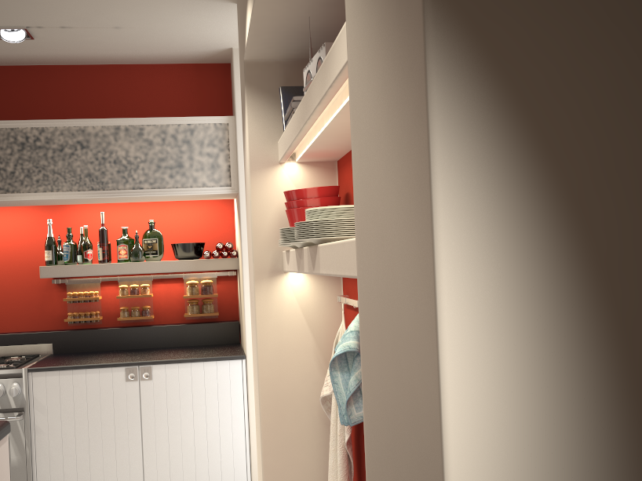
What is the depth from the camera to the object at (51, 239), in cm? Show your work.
Edges: (51, 218), (51, 265)
Physical size parallel to the image plane ≈ 32.7 cm
Apparent size = 265 − 218 = 47 px
Focal length ≈ 700 px
Depth = focal length × physical size ÷ apparent size = 700 × 32.7 ÷ 47 = 487.0 cm
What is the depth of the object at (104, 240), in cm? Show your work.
Edges: (103, 211), (103, 263)
Physical size parallel to the image plane ≈ 37.1 cm
Apparent size = 263 − 211 = 52 px
Depth = focal length × physical size ÷ apparent size = 700 × 37.1 ÷ 52 = 499.4 cm
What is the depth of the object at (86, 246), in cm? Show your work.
Edges: (85, 225), (85, 263)
Physical size parallel to the image plane ≈ 27.7 cm
Apparent size = 263 − 225 = 38 px
Depth = focal length × physical size ÷ apparent size = 700 × 27.7 ÷ 38 = 510.3 cm
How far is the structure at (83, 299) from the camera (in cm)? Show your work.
Edges: (82, 278), (82, 324)
Physical size parallel to the image plane ≈ 33.8 cm
Apparent size = 324 − 278 = 46 px
Depth = focal length × physical size ÷ apparent size = 700 × 33.8 ÷ 46 = 514.3 cm
